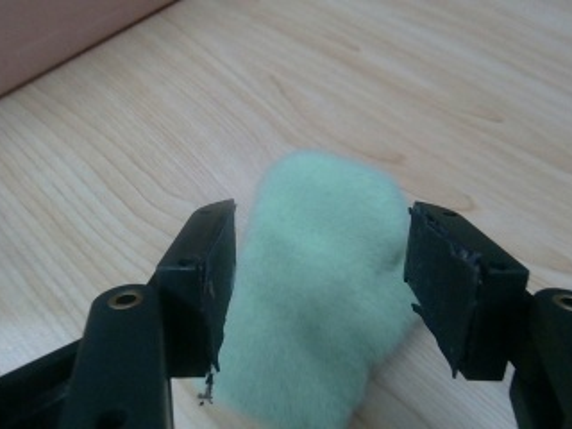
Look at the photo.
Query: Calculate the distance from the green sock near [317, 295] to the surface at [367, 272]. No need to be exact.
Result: 0.02 m.
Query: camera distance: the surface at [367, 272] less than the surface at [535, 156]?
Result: Yes.
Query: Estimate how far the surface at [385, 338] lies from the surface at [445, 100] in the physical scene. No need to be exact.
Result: 0.16 m.
